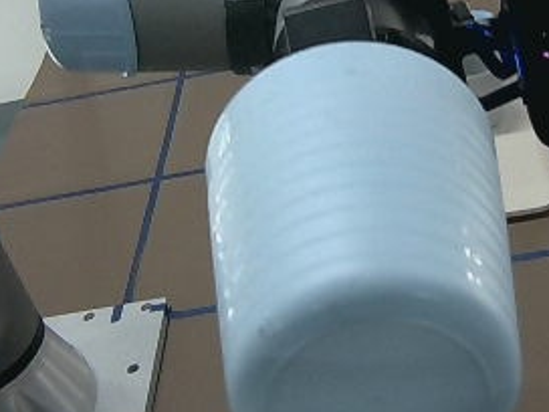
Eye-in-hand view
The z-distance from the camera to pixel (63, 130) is 132 cm.
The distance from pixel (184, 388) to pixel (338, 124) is 70 cm.
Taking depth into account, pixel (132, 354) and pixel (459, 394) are 76 cm apart.
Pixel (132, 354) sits 94 cm from the camera.
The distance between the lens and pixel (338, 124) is 23 cm.
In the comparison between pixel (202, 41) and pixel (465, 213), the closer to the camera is pixel (465, 213).
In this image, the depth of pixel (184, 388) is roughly 90 cm.
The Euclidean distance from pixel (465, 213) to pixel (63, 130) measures 116 cm.
